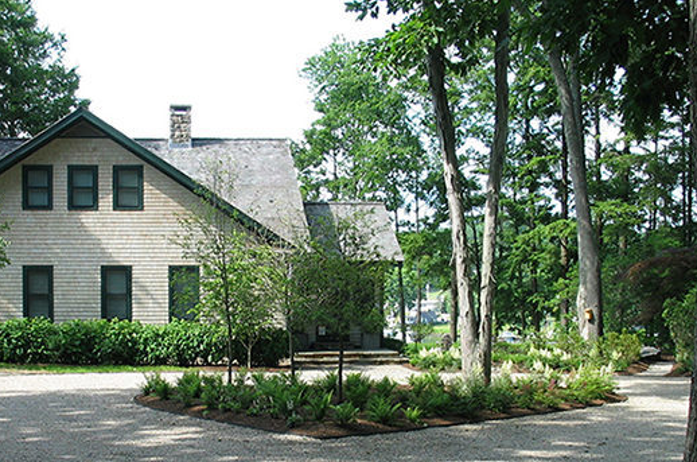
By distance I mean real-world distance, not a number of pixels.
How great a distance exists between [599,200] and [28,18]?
29093 millimetres

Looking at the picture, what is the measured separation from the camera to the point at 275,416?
421 inches

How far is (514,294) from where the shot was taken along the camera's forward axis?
121 feet

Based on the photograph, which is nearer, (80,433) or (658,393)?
(80,433)

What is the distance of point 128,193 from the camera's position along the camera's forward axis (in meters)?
21.7

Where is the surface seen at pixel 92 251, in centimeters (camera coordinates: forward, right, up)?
(2133, -735, -58)

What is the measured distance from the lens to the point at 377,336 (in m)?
24.2

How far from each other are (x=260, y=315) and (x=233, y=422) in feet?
11.4

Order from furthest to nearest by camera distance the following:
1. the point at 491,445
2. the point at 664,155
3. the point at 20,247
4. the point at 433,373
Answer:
the point at 664,155, the point at 20,247, the point at 433,373, the point at 491,445

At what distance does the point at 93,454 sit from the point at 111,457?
28 centimetres

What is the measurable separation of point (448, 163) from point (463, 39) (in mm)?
2199

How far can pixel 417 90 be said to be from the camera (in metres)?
37.3

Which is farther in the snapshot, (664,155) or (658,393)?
(664,155)

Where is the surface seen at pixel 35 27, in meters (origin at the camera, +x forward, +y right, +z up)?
(40.20, -16.79, 10.91)

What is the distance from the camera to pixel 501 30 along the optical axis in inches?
547

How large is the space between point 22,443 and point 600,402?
30.9ft

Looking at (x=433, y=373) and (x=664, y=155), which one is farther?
(x=664, y=155)

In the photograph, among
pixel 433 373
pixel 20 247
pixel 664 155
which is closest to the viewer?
pixel 433 373

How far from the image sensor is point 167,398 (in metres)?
12.5

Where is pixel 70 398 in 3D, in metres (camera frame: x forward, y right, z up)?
(12.99, -4.90, -2.94)

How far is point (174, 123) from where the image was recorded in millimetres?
26678

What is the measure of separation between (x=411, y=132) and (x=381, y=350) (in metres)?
17.5

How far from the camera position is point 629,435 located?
1030 cm
